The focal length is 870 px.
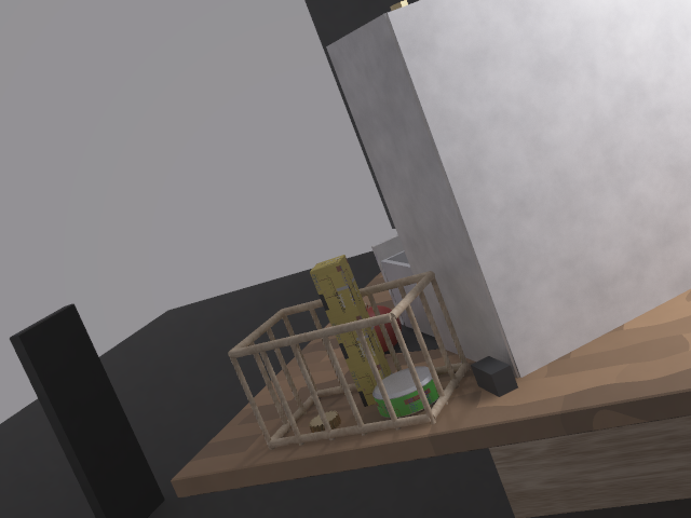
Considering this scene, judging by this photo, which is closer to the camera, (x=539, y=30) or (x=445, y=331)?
(x=539, y=30)

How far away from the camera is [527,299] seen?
1068mm

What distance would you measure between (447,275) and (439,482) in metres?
1.654

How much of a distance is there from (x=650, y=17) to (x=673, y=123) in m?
0.136

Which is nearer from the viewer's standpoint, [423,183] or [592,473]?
[423,183]

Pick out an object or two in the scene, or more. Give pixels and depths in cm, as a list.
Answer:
- gear [320, 425]: 114.1 cm
- block [495, 376]: 103.8 cm
- box [344, 310]: 114.8 cm
- can [406, 393]: 107.9 cm

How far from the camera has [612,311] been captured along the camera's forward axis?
3.632ft

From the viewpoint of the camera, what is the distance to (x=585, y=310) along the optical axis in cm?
109.5

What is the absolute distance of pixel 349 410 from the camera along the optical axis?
1.190m

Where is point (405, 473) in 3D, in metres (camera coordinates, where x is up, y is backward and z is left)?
(-0.690, -2.808, -0.193)

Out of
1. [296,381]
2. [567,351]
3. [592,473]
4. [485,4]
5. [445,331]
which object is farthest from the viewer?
[592,473]

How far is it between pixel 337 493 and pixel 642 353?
1.994 metres

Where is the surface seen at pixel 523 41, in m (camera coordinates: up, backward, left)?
(0.260, -1.043, -0.212)

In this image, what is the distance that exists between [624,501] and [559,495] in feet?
0.521

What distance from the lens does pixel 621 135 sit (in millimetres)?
1094

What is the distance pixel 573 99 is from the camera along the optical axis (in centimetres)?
106.9

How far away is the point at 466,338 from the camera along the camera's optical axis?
3.866 feet

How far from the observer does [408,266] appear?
1316 mm
